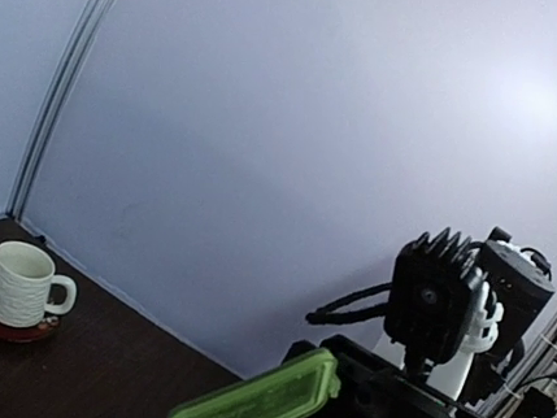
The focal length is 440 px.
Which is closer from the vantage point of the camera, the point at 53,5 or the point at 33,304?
the point at 33,304

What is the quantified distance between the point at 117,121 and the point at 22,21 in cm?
26.0

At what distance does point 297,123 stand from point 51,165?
1.659 feet

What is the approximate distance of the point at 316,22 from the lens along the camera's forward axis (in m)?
0.68

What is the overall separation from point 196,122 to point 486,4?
0.54 meters

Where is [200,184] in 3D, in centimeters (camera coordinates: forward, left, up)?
(75.4, 13.6, 4.2)

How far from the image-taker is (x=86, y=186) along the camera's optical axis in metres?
0.80

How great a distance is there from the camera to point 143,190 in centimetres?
77.6

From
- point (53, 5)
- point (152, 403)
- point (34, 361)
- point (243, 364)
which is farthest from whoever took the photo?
point (243, 364)

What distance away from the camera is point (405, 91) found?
2.203 ft

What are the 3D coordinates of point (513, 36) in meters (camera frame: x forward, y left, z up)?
(0.624, -0.394, 0.288)

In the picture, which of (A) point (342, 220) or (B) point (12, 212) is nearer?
(A) point (342, 220)

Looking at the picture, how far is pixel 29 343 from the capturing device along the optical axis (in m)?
0.51

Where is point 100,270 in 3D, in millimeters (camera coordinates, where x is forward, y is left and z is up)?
(814, 353, -121)

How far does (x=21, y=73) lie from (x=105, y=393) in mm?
554

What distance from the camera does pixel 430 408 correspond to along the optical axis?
17.8 cm

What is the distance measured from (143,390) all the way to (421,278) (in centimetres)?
51.7

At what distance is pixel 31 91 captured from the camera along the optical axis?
0.71m

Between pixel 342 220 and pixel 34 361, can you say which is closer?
pixel 34 361

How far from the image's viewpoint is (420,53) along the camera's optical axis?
65.9 centimetres

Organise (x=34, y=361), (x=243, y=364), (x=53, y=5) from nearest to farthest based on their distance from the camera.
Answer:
(x=34, y=361), (x=53, y=5), (x=243, y=364)

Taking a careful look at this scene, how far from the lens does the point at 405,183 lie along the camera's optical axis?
2.263 feet

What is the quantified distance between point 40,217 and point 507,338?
87.6cm
